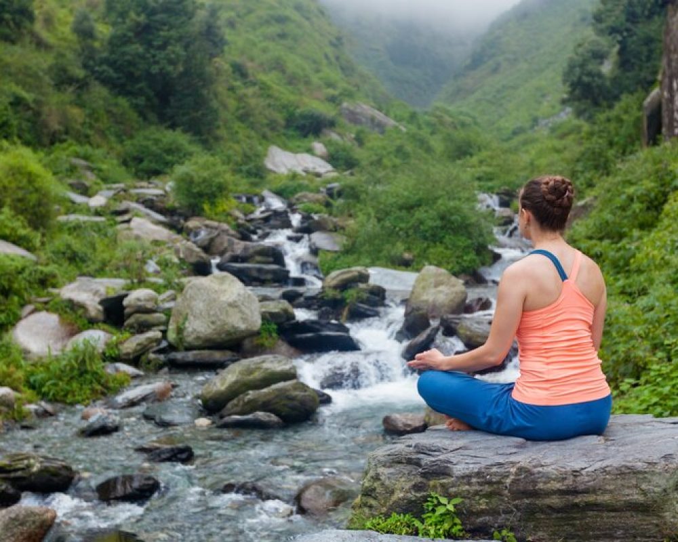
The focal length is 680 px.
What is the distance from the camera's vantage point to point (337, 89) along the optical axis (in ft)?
233

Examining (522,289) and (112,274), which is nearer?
(522,289)

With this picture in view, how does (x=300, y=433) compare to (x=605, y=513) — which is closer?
(x=605, y=513)

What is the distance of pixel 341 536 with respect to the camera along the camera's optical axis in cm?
414

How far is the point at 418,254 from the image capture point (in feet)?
76.8

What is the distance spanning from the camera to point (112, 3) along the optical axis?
120ft

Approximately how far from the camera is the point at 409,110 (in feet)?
250

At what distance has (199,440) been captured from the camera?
34.6 ft

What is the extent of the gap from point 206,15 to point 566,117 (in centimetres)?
3549

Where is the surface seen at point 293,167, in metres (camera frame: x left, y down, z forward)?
(3.05, -6.99, 45.66)

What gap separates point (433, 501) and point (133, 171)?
30.8m

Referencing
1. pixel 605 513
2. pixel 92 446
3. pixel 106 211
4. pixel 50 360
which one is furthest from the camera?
pixel 106 211

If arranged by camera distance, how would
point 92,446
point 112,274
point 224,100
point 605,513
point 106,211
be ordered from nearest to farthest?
point 605,513
point 92,446
point 112,274
point 106,211
point 224,100

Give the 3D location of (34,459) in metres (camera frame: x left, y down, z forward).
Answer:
(3.90, 2.42, 8.67)

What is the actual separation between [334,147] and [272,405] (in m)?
42.8

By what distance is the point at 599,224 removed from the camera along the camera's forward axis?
15352 millimetres

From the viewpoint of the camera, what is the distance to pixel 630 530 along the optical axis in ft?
13.3

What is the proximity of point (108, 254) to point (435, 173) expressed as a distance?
1268cm

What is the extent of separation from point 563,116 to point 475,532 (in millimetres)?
69177

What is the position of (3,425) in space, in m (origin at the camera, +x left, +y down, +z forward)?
(5.28, 2.43, 10.64)

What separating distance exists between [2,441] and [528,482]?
28.5 ft

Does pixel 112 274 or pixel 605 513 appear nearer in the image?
pixel 605 513

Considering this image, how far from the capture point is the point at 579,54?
34156mm
